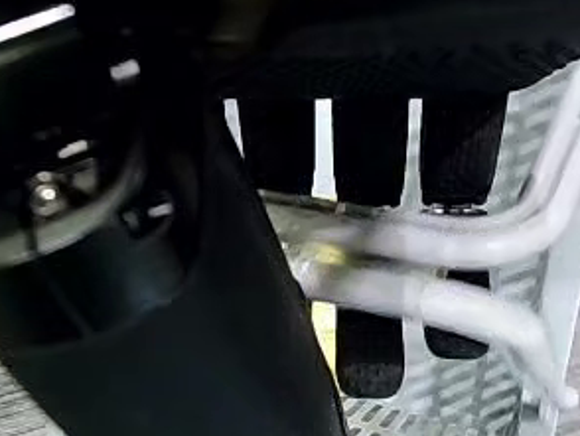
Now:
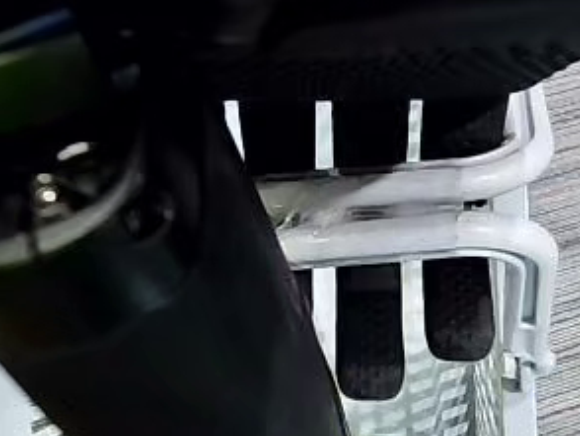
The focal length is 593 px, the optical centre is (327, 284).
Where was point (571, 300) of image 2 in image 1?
hidden
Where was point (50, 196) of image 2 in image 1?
on the gripper
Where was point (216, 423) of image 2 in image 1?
on the gripper
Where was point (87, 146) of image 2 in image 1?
on the gripper
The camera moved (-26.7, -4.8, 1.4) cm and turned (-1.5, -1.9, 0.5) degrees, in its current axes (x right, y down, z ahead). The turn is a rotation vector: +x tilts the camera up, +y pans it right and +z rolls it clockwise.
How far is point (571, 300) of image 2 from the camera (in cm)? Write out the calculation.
Match in image 1: hidden, so can't triangulate
Depth by eye ~ 60.2 cm
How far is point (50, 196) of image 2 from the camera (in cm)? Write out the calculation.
Match in image 1: it moves with the camera, so can't triangulate
Depth by eye ~ 4.7 cm
